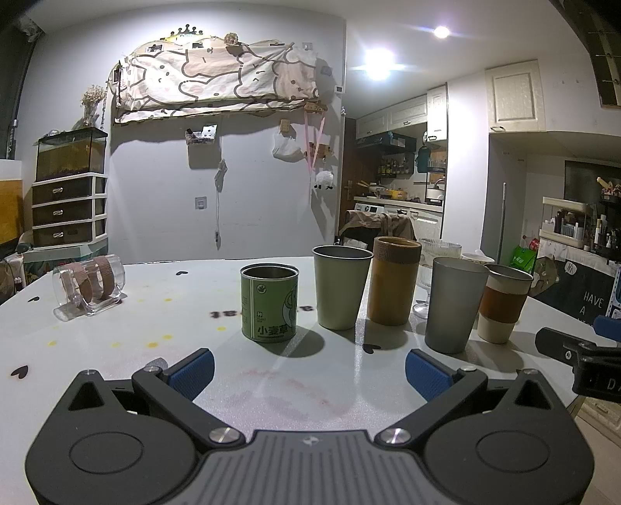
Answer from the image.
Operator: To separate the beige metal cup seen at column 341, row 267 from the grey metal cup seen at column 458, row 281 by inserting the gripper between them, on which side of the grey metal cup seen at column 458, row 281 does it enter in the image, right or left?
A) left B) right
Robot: A
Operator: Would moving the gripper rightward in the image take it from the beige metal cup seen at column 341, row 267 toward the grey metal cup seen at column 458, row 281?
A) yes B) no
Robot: A
